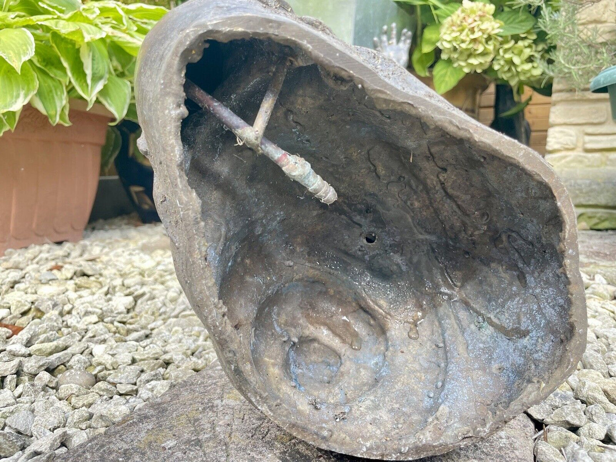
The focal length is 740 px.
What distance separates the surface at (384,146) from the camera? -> 80.0 centimeters
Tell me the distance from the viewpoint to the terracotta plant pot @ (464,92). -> 163.7 centimeters
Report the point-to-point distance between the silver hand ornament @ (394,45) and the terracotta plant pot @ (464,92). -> 24.0 centimeters
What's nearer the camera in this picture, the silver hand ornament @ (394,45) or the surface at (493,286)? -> The surface at (493,286)
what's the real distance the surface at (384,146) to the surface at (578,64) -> 68.0 centimeters
